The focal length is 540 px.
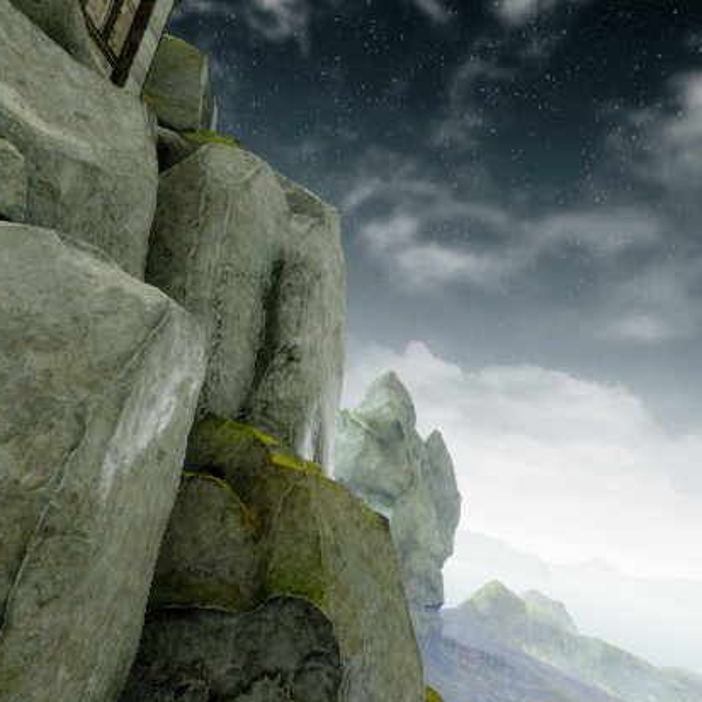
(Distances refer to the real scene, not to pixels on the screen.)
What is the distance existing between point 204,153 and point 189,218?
1544 mm

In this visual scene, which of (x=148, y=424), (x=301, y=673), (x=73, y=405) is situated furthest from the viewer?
(x=301, y=673)

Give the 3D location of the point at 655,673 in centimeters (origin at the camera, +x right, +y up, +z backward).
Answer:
(3600, -3836, -6679)

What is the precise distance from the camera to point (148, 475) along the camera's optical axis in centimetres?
575

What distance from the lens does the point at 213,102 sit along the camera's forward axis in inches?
855

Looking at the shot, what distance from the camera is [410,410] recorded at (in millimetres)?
67689

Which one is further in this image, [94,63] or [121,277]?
[94,63]

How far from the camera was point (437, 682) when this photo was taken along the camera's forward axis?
46.3m

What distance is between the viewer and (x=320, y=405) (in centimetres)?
1439

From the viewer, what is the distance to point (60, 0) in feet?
30.7

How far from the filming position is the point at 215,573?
7583 mm

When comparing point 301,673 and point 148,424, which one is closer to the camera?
point 148,424

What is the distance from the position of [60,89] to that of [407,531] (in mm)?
53003

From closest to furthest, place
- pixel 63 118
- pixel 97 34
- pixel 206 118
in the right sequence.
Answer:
pixel 63 118 < pixel 97 34 < pixel 206 118

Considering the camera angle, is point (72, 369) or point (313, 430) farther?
point (313, 430)

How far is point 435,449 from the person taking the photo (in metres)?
72.3

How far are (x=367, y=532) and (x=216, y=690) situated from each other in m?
3.58

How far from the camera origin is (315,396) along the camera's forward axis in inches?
548

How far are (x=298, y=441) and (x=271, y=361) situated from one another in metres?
1.94

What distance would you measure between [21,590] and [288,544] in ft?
14.5

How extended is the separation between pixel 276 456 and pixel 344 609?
270 centimetres

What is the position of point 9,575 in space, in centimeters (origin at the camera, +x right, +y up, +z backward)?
(-257, -168, -403)

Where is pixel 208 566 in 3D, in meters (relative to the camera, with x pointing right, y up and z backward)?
(-2.01, -3.01, -7.59)
